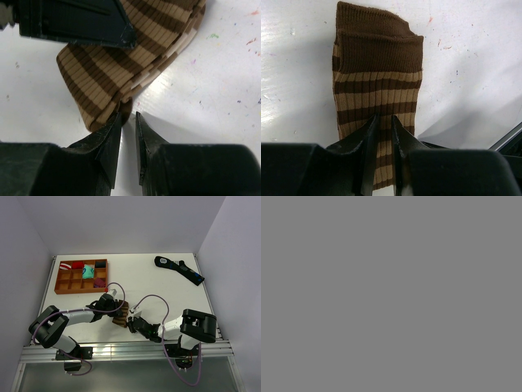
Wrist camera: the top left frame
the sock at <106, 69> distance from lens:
15.0 cm.
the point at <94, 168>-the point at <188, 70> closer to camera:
The point at <94, 168>.
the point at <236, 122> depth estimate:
13.3 cm.
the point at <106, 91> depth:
14.3 cm.
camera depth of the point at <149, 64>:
14.3 cm.
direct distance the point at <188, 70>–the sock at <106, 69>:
7.7 cm.
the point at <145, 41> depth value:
14.8 cm.
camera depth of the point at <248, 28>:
14.2 cm.
